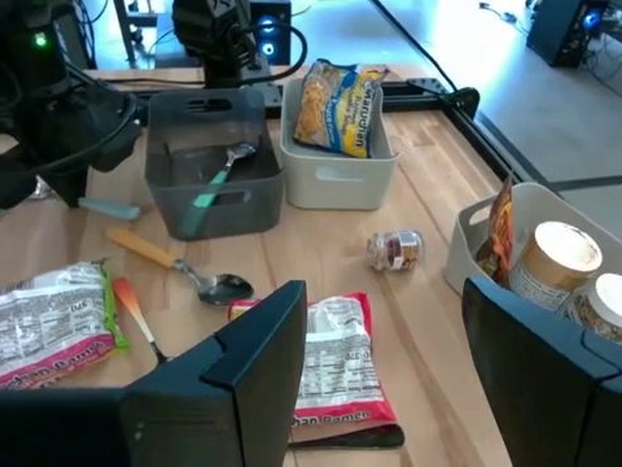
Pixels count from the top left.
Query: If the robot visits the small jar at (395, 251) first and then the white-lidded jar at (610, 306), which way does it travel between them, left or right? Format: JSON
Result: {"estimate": "right"}
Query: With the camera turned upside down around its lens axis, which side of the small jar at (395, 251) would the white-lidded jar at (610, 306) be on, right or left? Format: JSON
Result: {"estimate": "left"}
